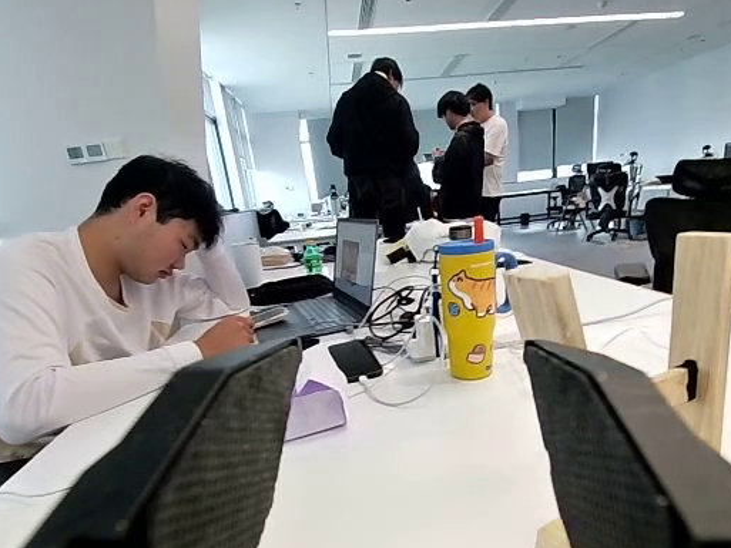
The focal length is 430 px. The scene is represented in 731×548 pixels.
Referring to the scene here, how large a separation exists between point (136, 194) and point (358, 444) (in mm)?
713

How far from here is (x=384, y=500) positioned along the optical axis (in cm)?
39.6

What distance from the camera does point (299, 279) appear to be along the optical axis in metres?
1.349

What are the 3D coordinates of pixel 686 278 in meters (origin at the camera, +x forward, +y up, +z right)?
(0.292, -0.002, 0.231)

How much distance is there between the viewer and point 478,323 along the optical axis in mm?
618

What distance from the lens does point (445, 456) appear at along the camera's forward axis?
45.0cm

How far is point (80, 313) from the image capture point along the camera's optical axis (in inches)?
31.29

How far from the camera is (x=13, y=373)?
2.185 ft

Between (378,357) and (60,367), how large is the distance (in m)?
0.484

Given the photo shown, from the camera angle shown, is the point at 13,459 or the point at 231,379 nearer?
the point at 231,379

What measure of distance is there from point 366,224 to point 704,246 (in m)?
0.776

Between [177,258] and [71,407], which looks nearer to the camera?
[71,407]

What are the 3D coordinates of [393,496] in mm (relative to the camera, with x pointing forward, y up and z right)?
(400, -218, 27)

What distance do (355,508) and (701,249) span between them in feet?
1.176

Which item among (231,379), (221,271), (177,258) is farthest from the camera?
(221,271)

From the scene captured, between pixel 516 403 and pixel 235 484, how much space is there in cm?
54.0

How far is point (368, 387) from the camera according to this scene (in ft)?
2.143

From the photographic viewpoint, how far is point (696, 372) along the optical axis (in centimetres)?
27.1

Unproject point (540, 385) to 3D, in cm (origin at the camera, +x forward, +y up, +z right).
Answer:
(8.5, -2.3, 3.7)

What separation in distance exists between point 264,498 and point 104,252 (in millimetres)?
966

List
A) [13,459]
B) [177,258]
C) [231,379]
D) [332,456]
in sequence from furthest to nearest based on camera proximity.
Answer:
[177,258] → [13,459] → [332,456] → [231,379]

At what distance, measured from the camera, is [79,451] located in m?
0.580

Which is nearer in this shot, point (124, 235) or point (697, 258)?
point (697, 258)
